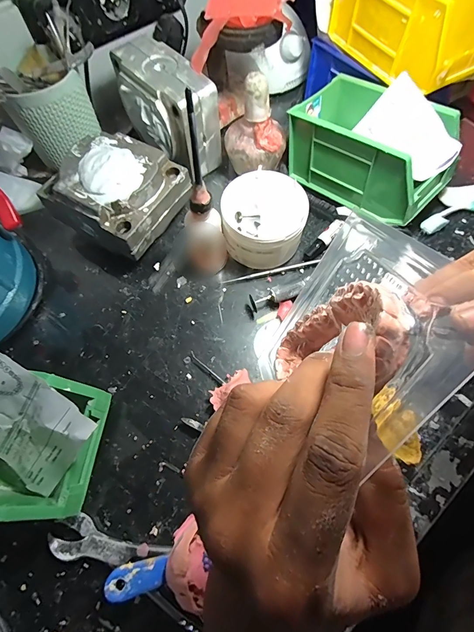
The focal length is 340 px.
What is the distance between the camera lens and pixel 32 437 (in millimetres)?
270

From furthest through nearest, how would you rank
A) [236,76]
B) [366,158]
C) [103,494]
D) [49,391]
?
[236,76] > [366,158] > [103,494] > [49,391]

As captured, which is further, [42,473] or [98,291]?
[98,291]

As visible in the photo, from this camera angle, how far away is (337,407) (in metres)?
0.119

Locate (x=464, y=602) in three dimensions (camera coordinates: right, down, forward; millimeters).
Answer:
(218, 274, 321)

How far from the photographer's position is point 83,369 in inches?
13.62

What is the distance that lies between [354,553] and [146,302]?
30.5 centimetres

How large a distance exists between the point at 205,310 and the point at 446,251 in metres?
0.295

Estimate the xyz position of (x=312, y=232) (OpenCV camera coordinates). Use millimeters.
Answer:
(93, -102, 413)

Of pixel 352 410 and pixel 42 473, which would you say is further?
pixel 42 473

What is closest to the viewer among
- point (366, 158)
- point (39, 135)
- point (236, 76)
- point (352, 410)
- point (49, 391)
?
point (352, 410)

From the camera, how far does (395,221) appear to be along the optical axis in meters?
0.371

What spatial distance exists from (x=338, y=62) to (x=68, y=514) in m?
0.565

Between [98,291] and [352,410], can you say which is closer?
[352,410]

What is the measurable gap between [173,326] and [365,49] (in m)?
0.392

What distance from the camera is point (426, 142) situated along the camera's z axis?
0.373 meters

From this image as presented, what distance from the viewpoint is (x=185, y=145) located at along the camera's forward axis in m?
0.393

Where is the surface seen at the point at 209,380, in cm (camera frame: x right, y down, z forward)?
(-2.8, 6.6, 34.2)

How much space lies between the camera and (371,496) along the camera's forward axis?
0.138 m

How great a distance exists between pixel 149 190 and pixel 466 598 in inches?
20.16

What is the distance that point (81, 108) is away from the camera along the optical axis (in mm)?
402

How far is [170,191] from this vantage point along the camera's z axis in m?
0.370

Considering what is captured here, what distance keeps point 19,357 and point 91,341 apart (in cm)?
7.4
